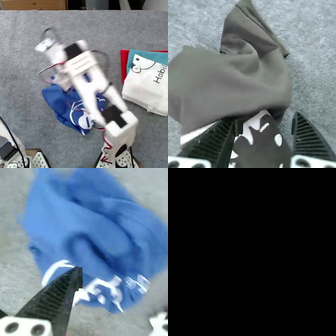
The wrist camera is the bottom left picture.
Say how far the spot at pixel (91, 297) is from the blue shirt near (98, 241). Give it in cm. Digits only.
9
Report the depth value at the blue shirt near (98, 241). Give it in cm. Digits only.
21
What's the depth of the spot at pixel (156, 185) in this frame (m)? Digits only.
0.18
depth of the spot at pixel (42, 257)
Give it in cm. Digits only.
23
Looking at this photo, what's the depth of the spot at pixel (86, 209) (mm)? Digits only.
191
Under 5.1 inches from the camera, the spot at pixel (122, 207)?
no
